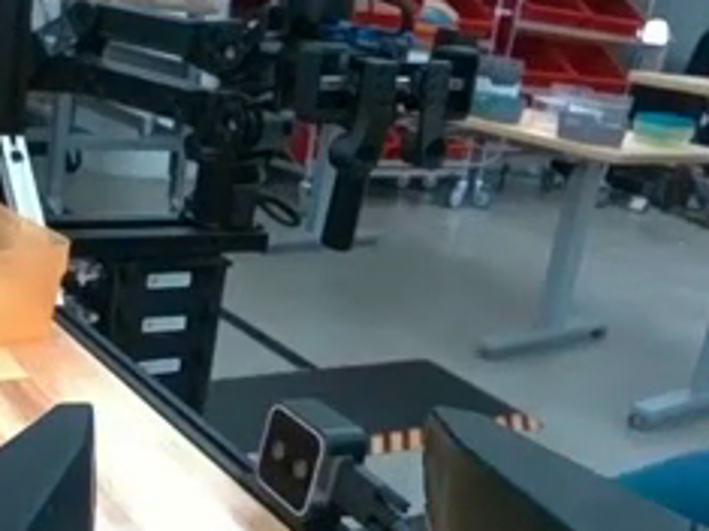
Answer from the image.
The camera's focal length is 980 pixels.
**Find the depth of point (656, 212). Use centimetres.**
~636.9 cm

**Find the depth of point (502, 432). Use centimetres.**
~10.1 cm

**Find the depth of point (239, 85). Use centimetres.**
~89.6 cm

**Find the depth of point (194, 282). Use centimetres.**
~91.1 cm

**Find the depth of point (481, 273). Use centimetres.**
~458.0 cm

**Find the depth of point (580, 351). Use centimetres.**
~375.6 cm

